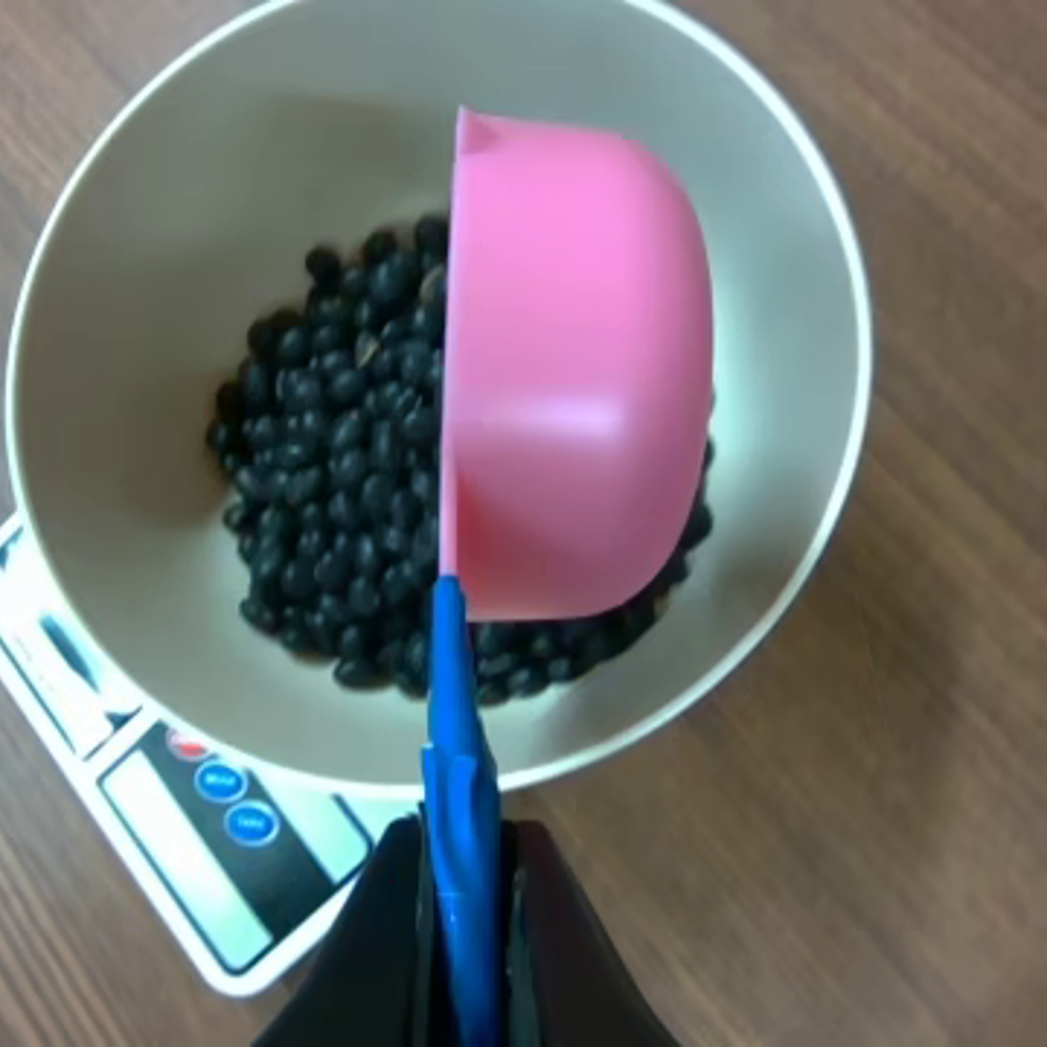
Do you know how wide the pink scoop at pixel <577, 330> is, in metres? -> 0.036
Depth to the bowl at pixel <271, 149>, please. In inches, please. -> 8.7
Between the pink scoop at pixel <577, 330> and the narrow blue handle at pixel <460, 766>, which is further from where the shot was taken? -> pink scoop
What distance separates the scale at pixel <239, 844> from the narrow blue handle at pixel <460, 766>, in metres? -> 0.192
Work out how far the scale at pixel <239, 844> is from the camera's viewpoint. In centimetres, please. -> 25.0
